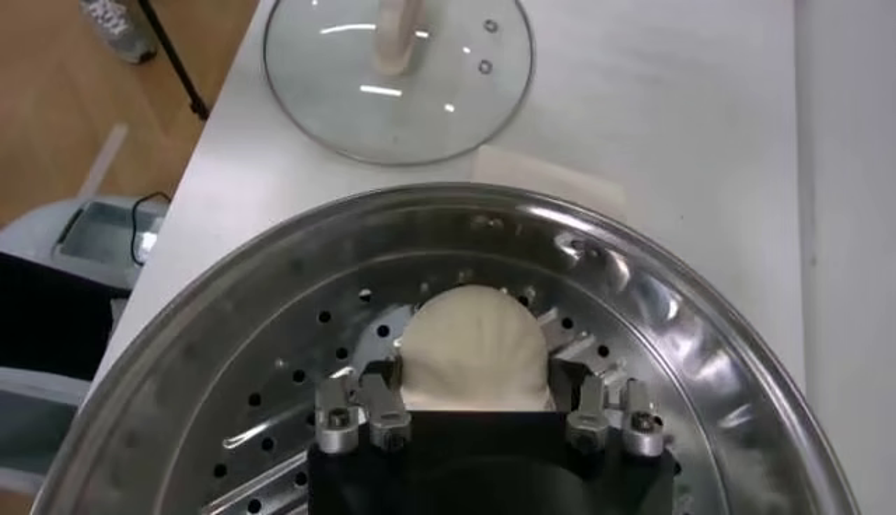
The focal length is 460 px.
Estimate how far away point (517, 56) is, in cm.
48.2
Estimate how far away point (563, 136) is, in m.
0.462
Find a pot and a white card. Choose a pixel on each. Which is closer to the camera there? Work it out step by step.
Pot: pixel (280, 301), depth ≈ 23.8 cm
White card: pixel (545, 179), depth ≈ 44.4 cm
Compare the depths: 23.8 < 44.4
Answer: pot
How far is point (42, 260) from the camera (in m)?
0.892
